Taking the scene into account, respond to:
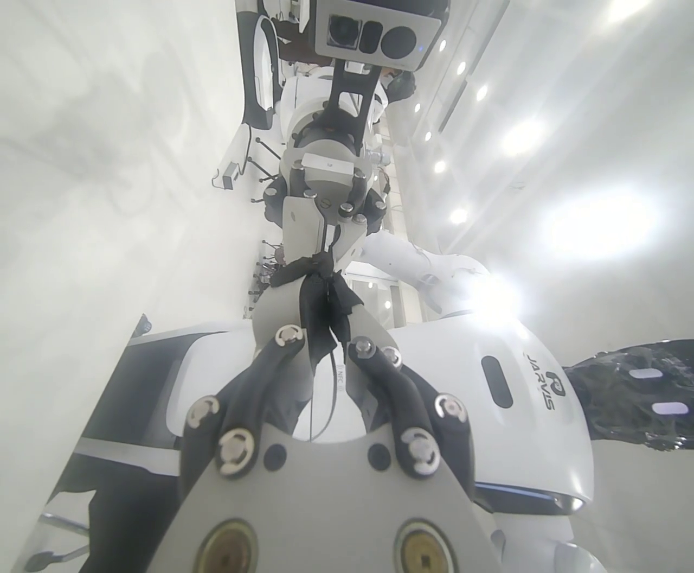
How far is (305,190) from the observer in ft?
0.494

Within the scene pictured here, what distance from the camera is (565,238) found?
11.161 ft

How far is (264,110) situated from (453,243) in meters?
4.508

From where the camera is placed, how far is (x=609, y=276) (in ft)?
9.730

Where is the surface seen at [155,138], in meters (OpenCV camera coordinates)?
(-0.198, -0.163, 0.269)

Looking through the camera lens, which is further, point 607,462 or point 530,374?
point 607,462

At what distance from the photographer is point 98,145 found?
203 millimetres

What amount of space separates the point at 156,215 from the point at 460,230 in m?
5.621

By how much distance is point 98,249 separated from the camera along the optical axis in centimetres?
21.6

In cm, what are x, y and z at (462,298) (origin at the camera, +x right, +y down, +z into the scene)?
(27.3, 3.0, 51.4)

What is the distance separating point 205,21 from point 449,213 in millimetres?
5739

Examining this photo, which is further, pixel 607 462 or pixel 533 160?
pixel 533 160

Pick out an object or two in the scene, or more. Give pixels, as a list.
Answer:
- zip tie [337,234]

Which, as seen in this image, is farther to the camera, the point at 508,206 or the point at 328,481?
the point at 508,206

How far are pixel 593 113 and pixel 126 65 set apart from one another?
5.118 meters

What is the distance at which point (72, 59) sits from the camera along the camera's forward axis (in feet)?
0.568

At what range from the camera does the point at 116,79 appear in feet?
0.695

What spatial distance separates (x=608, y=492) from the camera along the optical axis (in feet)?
8.918
